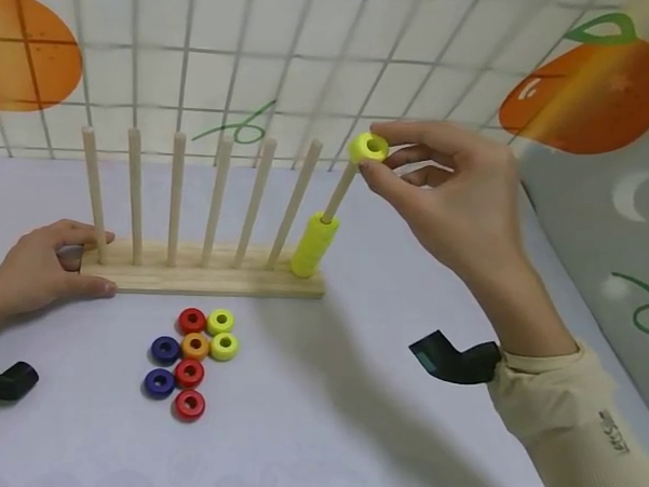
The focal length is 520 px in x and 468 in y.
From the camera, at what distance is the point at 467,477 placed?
0.507m

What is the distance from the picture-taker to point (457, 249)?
35.8cm

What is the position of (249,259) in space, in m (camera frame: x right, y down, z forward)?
(-0.084, 0.020, 0.571)

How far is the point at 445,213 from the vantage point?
356 millimetres

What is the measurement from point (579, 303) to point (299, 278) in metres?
0.341

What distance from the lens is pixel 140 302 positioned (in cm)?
51.7

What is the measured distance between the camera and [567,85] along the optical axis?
0.636 m

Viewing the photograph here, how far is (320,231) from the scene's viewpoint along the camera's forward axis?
1.688ft

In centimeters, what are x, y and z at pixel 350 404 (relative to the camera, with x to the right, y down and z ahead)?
(2.1, 16.9, 51.8)

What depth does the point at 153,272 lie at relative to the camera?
519mm

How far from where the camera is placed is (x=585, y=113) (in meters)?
0.660

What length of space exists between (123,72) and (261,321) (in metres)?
0.322

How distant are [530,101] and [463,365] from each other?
1.286 ft

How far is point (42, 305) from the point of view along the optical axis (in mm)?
443

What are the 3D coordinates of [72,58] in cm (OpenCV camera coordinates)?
(-24.8, -20.6, 46.9)

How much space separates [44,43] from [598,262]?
0.661 metres
